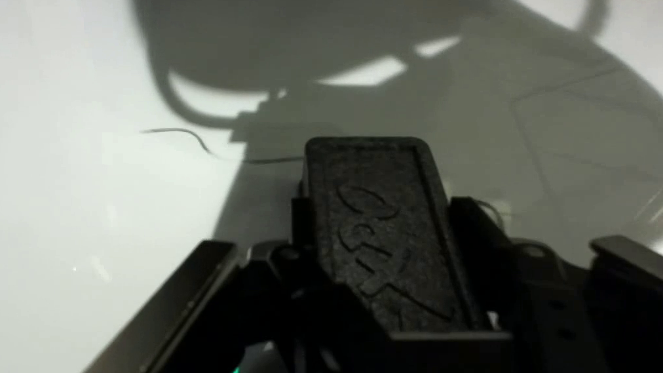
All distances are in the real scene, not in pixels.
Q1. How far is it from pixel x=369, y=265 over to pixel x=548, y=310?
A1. about 5.8 centimeters

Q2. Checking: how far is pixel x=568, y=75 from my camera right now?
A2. about 39.8 centimeters

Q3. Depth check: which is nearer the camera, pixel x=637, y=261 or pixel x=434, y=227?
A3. pixel x=637, y=261

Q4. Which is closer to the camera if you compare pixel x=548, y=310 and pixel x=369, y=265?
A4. pixel x=548, y=310

